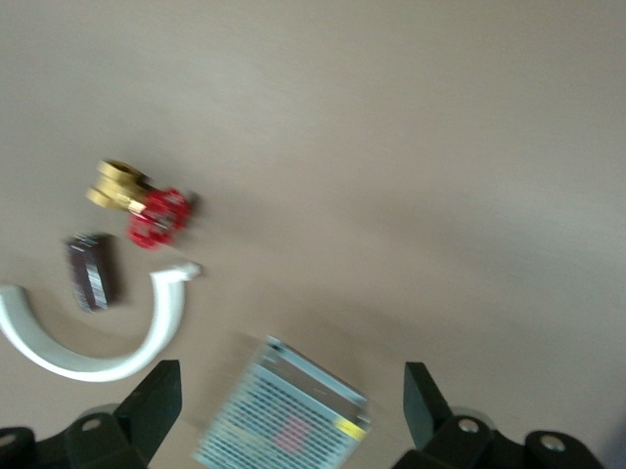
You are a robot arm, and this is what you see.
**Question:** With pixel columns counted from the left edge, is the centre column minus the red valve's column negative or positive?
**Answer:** positive

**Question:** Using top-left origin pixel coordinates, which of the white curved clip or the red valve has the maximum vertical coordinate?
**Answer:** the white curved clip

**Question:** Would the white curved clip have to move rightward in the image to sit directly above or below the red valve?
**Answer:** yes

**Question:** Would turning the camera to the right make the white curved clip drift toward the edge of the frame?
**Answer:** yes

